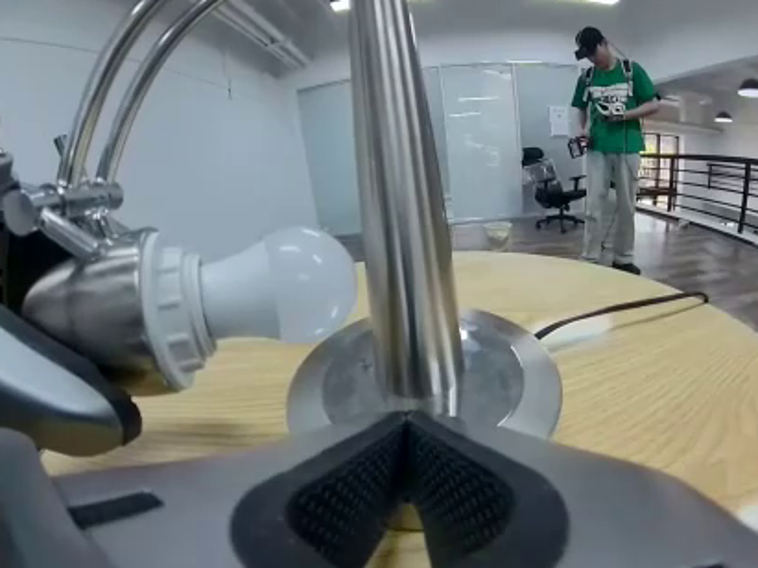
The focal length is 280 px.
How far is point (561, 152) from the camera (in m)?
3.812
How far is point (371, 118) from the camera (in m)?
0.099
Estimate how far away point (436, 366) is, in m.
0.127
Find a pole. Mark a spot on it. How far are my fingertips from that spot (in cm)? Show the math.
Where the fingertips would meet: at (386, 406), depth ≈ 10.7 cm
Pole: at (404, 220), depth ≈ 11.0 cm
Ahead = object depth - fingertip depth = 11.0 - 10.7 = 0.3 cm
Right of the fingertips ≈ 0.8 cm
Down from the fingertips ≈ -7.6 cm
Distance = √(ahead² + right² + down²) = √(0.3² + 0.8² + (-7.6)²) = 7.6 cm
